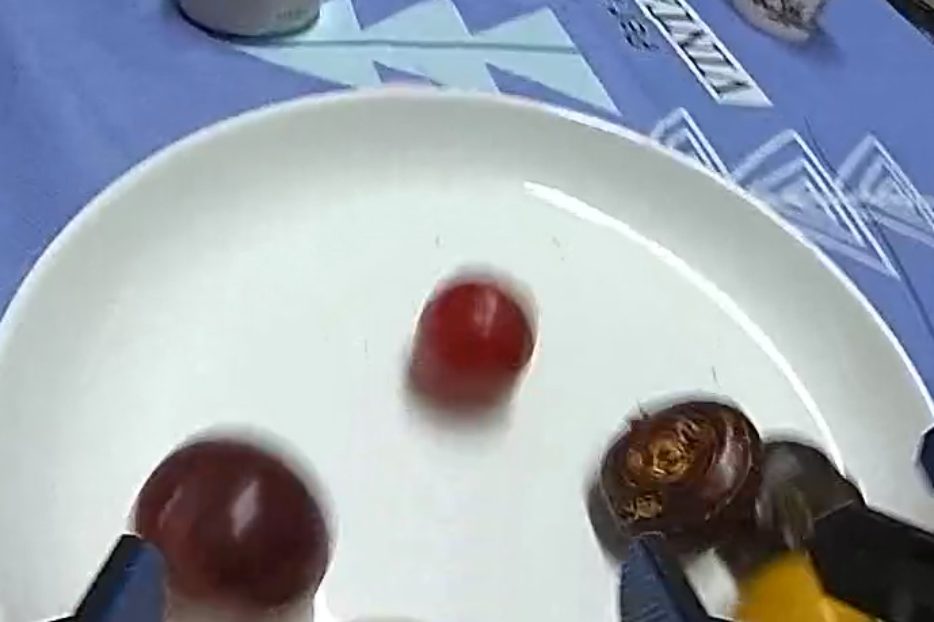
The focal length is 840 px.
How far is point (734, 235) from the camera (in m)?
0.261
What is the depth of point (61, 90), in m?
0.303
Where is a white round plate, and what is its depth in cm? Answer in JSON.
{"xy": [251, 277], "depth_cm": 23.7}
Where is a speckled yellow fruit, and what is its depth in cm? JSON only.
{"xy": [785, 600], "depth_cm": 16.3}
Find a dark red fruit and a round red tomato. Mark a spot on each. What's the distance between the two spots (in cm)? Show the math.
Dark red fruit: at (236, 527), depth ≈ 15.1 cm
Round red tomato: at (476, 325), depth ≈ 20.3 cm
Offset in the image plane ≈ 6.2 cm
Depth offset = 20.3 - 15.1 = 5.2 cm
Distance = √(offset in the image plane² + depth offset²) = √(6.2² + 5.2²) = 8.1 cm
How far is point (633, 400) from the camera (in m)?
0.237
